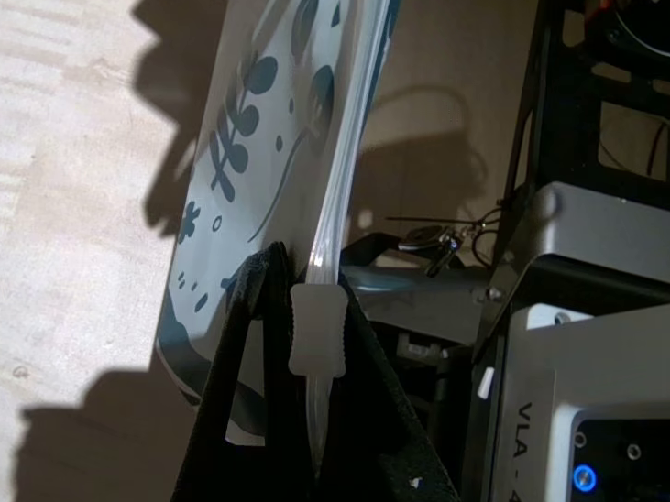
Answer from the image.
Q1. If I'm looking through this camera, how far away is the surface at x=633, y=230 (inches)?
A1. 16.8

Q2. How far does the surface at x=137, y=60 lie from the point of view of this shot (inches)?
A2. 9.7

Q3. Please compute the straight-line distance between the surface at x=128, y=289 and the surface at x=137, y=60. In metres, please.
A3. 0.099

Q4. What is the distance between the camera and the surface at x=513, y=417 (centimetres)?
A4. 37.7

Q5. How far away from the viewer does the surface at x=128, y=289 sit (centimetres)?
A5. 22.2

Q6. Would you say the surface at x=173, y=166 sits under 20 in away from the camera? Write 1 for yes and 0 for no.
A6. 1

